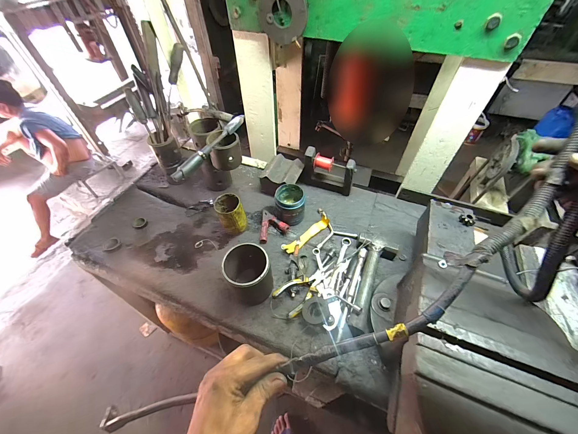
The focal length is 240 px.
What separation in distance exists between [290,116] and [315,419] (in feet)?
4.948

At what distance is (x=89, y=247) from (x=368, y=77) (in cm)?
153.2

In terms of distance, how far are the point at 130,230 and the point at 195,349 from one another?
2.627ft

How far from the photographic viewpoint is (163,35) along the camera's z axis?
2.197 feet

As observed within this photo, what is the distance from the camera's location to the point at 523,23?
53.1 cm

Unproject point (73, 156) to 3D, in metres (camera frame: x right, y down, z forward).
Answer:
(-1.905, -0.536, 2.151)

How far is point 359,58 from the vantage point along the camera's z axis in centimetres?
137.4

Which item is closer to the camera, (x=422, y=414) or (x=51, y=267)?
(x=422, y=414)

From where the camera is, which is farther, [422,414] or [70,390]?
[70,390]

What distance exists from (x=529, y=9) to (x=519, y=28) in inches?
1.32

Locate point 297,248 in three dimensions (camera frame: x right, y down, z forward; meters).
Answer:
(0.025, 0.092, 0.708)

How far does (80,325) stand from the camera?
54.11 inches

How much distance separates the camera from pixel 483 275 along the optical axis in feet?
1.489

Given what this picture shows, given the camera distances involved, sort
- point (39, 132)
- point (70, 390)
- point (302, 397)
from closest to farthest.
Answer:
1. point (302, 397)
2. point (70, 390)
3. point (39, 132)

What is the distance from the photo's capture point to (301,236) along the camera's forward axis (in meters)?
0.748

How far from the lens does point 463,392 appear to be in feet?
0.940

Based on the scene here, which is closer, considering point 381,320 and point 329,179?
point 381,320

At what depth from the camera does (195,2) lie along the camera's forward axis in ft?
5.580

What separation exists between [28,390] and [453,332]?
186.9 cm

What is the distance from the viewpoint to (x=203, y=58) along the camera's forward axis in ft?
6.473

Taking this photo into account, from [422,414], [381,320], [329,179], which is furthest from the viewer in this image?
[329,179]

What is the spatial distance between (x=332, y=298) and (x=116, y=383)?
1.330 metres

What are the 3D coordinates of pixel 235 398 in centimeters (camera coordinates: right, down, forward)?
(-6.1, 20.6, 27.7)
